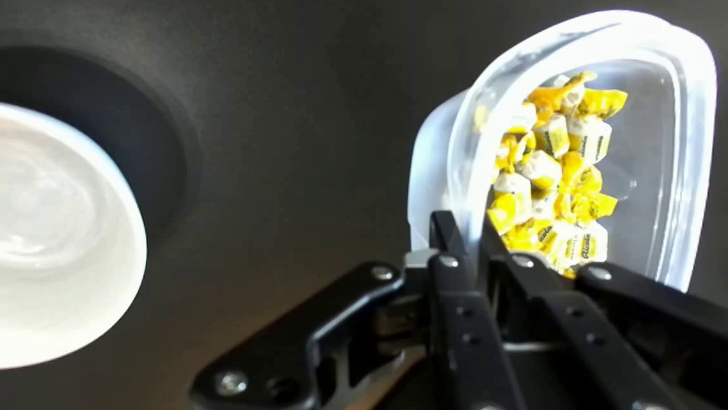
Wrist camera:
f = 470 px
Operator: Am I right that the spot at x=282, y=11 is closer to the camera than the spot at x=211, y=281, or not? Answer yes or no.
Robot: Yes.
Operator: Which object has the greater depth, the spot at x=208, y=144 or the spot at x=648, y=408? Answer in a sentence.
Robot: Ranking the spot at x=208, y=144 and the spot at x=648, y=408 by depth, the farther comes out as the spot at x=208, y=144.
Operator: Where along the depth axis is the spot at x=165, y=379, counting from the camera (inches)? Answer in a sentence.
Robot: The camera sees the spot at x=165, y=379 at a depth of 16.3 inches.
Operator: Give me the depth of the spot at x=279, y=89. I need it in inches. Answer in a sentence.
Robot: Seen from the camera, the spot at x=279, y=89 lies at a depth of 13.1 inches.
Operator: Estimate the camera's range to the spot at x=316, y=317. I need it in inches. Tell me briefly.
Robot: The camera depth at the spot at x=316, y=317 is 4.1 inches.
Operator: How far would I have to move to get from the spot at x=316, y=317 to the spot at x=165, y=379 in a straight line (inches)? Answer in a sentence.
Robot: A string stretched from the spot at x=316, y=317 to the spot at x=165, y=379 would measure 14.7 inches.
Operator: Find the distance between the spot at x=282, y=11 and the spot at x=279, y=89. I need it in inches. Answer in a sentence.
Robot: The vector from the spot at x=282, y=11 to the spot at x=279, y=89 has a length of 2.0 inches.
